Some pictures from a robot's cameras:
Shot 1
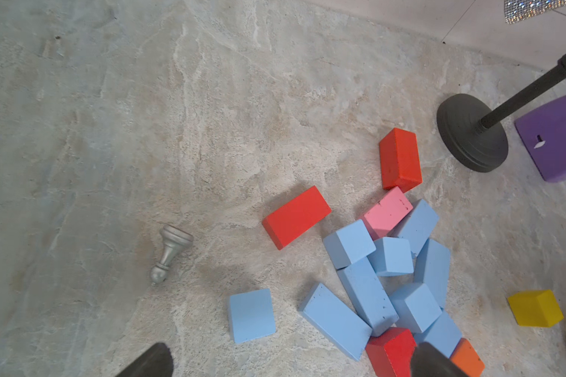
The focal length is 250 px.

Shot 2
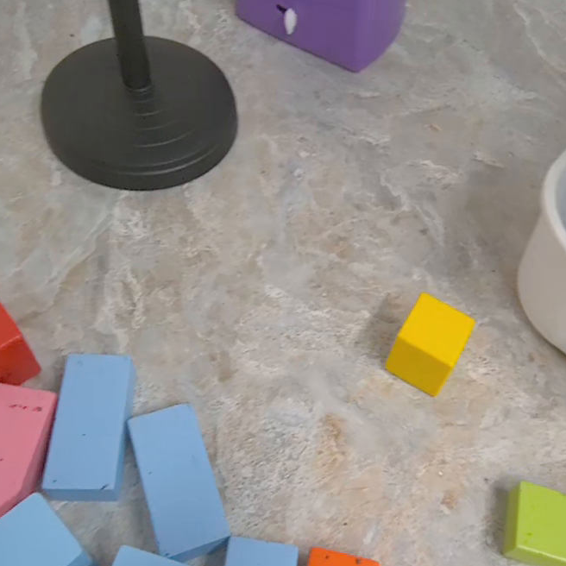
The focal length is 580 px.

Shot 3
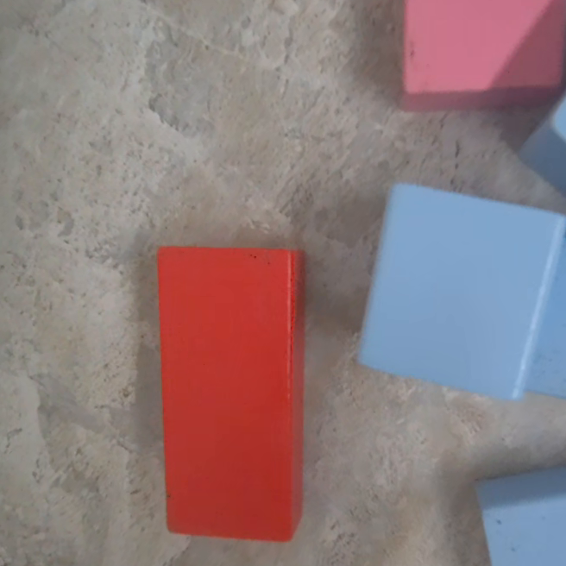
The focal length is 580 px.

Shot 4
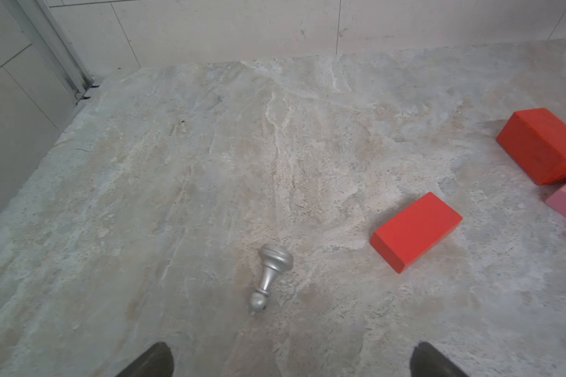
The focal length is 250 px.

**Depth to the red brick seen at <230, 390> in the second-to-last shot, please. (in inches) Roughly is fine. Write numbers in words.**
Five inches.

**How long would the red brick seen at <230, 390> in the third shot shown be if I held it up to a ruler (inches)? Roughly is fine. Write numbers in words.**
Two inches.

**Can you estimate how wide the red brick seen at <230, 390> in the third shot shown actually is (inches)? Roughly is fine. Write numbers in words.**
One inch.

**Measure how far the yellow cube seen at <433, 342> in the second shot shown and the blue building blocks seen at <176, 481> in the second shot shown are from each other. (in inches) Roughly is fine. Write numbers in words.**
Five inches.

